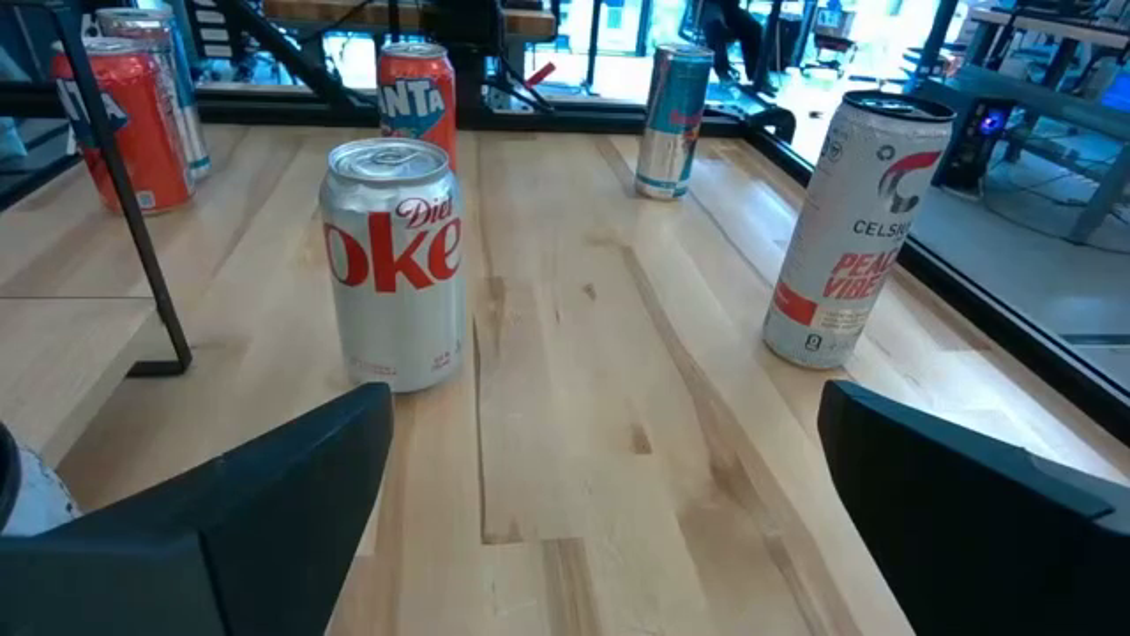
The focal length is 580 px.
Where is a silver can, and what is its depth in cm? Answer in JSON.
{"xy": [680, 71], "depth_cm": 50.7}
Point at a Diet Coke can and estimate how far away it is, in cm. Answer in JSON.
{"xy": [391, 191], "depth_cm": 25.2}
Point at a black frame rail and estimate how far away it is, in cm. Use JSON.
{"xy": [89, 82], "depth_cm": 24.5}
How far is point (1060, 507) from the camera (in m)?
0.06
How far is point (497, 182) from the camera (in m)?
0.58
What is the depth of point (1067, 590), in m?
0.06
